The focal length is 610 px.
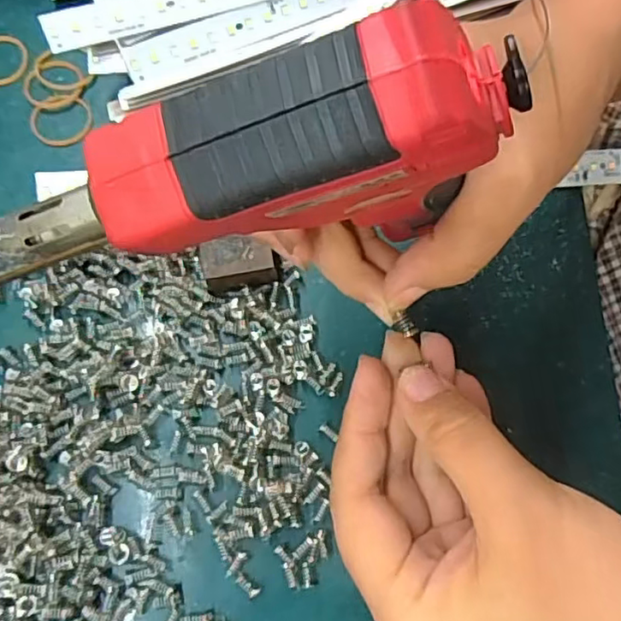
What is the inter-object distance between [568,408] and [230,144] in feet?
0.68

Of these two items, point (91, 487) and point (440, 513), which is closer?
point (440, 513)

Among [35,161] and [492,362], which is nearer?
[492,362]

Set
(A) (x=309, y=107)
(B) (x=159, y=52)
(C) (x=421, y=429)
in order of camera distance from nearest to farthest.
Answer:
(A) (x=309, y=107) → (C) (x=421, y=429) → (B) (x=159, y=52)

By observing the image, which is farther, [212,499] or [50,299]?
[50,299]

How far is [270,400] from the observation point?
267 mm

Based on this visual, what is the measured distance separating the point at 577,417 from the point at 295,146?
0.672ft

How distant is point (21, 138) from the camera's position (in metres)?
0.33

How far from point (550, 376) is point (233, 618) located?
16.9 centimetres

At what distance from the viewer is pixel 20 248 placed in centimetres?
15.1

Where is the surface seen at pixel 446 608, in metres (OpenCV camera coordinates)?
(0.038, 0.082, 0.164)

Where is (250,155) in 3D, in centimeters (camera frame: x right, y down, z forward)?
(-1.1, -3.1, 12.2)

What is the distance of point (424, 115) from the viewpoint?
0.366 ft

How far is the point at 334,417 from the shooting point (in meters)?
0.27

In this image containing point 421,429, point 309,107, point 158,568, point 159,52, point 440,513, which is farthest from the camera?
point 159,52

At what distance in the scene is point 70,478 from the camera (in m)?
0.26

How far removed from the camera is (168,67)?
30.4 cm

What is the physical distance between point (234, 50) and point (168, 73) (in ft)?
0.12

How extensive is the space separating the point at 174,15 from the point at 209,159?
21.3 cm

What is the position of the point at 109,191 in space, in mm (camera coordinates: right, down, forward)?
(-42, -25, 132)

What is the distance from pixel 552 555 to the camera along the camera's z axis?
156 millimetres

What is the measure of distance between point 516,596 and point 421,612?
26 millimetres

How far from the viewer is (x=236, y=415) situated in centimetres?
26.4
